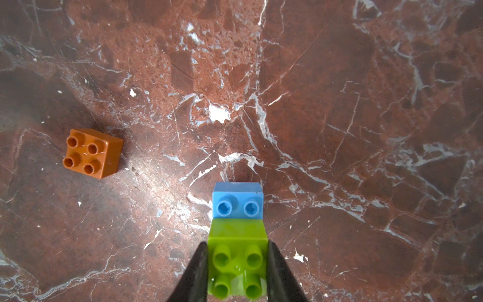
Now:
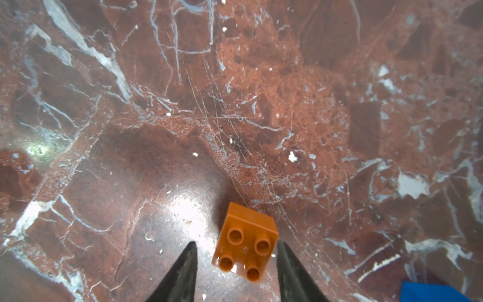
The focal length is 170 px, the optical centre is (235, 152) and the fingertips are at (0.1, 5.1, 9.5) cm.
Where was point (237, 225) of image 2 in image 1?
[73, 134]
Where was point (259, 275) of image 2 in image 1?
[93, 171]
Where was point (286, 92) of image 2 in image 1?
[122, 42]
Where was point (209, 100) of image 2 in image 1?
[65, 48]
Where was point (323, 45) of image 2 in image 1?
[145, 7]
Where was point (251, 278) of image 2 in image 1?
[87, 172]
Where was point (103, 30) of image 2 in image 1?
out of view
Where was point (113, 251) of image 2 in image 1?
[4, 171]
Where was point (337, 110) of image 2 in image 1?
[161, 57]
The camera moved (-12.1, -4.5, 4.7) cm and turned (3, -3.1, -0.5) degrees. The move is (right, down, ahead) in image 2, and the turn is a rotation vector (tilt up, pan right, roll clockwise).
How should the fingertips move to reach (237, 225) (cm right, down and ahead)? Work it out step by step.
Same point in image 1: (73, 134)
Lens distortion: small
Corrected for the turn = (73, 134) rotated by (-3, 3.1, 0.5) degrees = (90, 142)
Parallax in x = 90 − 237 = -147 px
Pixels from centre = 90 − 235 = -145 px
Depth = (focal length × move right − pixels from centre × move ahead) ÷ parallax = (170 × (-12.1) − (-145) × 4.7) ÷ (-147) = (-2057 − (-681.5)) ÷ (-147) = -1375.5 ÷ (-147) = 9.4 cm
Right of the camera ≈ 0.1 cm
Down from the camera ≈ 3.8 cm
Offset = (right, down, depth) − fingertips = (0.1, 3.8, 9.4) − (0.1, 5.1, 9.5) = (0.0, -1.3, -0.1) cm
Would the fingertips close on that exact spot? maybe
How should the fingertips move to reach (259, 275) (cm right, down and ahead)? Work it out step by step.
Same point in image 1: (93, 171)
Lens distortion: small
Corrected for the turn = (93, 171) rotated by (-3, 3.1, 0.5) degrees = (107, 178)
Parallax in x = 107 − 259 = -152 px
Pixels from centre = 107 − 235 = -128 px
Depth = (focal length × move right − pixels from centre × move ahead) ÷ parallax = (170 × (-12.1) − (-128) × 4.7) ÷ (-152) = (-2057 − (-601.6)) ÷ (-152) = -1455.4 ÷ (-152) = 9.6 cm
Right of the camera ≈ 1.4 cm
Down from the camera ≈ 6.5 cm
Offset = (right, down, depth) − fingertips = (1.4, 6.5, 9.6) − (0.1, 5.1, 9.5) = (1.3, 1.4, 0.1) cm
Would the fingertips close on that exact spot? maybe
